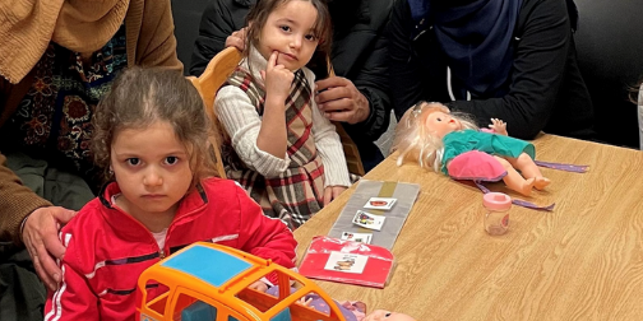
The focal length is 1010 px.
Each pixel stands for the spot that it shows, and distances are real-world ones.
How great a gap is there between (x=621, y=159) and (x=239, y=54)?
3.10 ft

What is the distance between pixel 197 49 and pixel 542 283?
1423 mm

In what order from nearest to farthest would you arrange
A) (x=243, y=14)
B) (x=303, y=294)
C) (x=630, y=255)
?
(x=303, y=294) < (x=630, y=255) < (x=243, y=14)

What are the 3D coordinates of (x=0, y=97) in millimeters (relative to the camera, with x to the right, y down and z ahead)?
(-704, -139, 2203)

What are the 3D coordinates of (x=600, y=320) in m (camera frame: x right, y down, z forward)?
(0.47, 0.27, 1.70)

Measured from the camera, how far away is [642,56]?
2.85 metres

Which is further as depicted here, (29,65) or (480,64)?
(480,64)

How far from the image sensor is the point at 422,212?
210 cm

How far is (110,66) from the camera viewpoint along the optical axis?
2288 millimetres

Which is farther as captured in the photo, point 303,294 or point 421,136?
point 421,136

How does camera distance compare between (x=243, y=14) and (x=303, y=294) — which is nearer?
(x=303, y=294)

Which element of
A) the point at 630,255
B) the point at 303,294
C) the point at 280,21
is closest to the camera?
the point at 303,294

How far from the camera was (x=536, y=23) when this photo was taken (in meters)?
2.63

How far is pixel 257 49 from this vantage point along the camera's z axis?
2.35m

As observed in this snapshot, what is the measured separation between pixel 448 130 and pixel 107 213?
0.98 meters

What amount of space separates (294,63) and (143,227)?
0.79m

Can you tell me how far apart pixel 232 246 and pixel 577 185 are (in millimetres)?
892

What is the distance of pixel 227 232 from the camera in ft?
5.68

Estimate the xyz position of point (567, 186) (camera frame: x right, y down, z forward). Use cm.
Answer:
(55, 6, 225)

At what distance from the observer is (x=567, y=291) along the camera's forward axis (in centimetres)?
179

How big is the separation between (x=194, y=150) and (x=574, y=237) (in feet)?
2.66

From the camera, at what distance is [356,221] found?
202 centimetres

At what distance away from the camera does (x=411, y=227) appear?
2.03m
